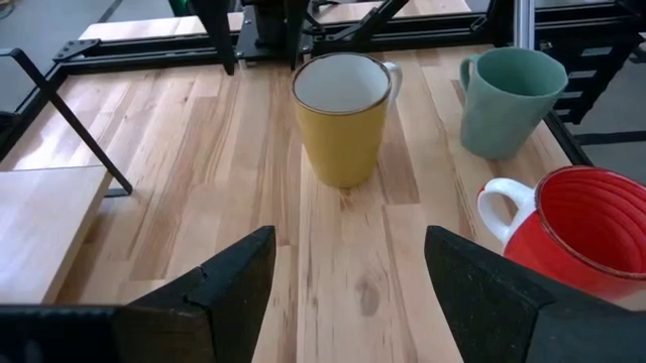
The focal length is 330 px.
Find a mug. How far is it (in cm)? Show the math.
Pixel: (346, 85)
Edge pixels: (317, 176), (355, 54)
Size in the image = √((355 - 317)² + (176 - 54)²) = 128 px
True size ≈ 13.5 cm
Depth = focal length × true size / size in the image = 330 × 13.5 / 128 = 34.8 cm
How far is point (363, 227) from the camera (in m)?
0.343
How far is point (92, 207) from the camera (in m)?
0.328
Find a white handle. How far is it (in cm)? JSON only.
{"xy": [501, 186], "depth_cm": 25.9}
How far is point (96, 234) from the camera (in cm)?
35.7
